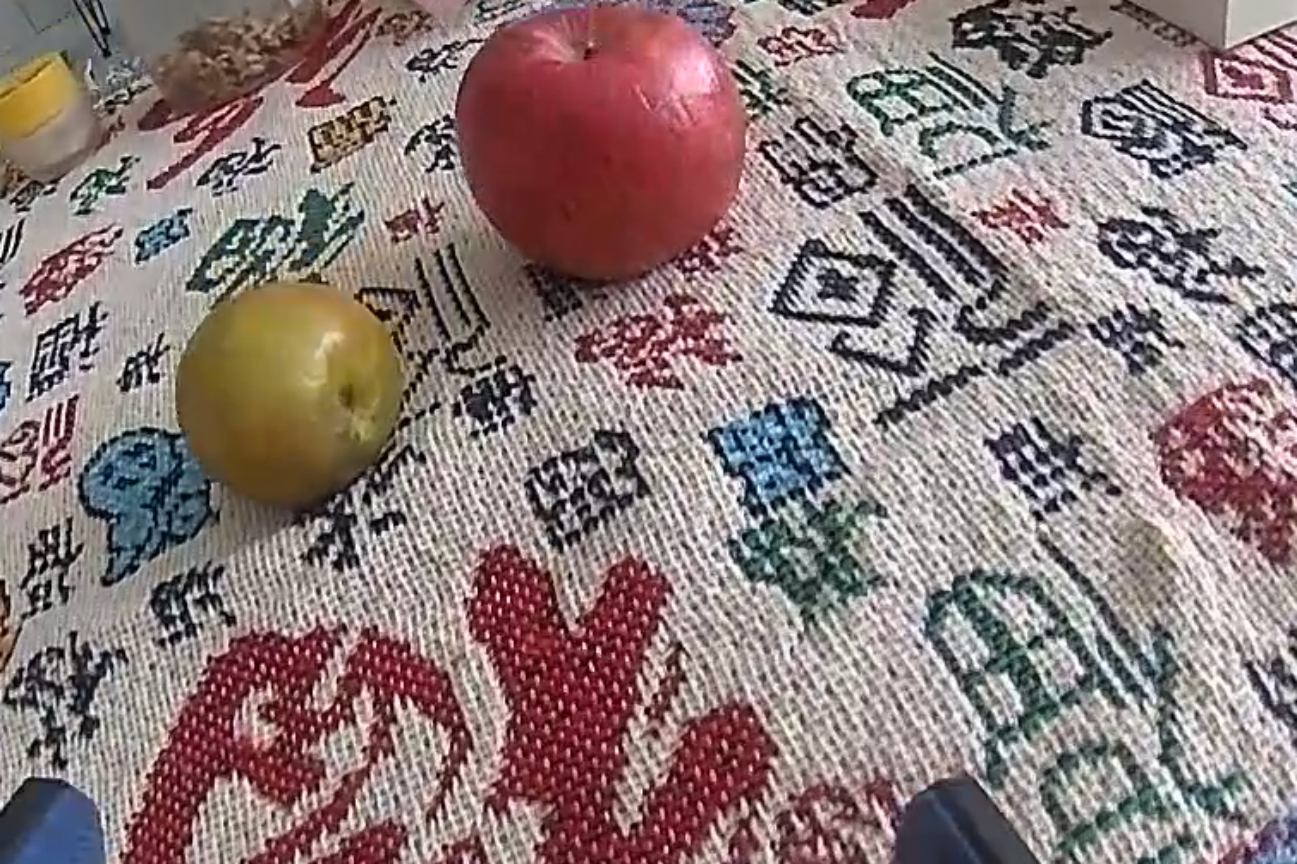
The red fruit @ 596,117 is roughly 2.6 inches across.
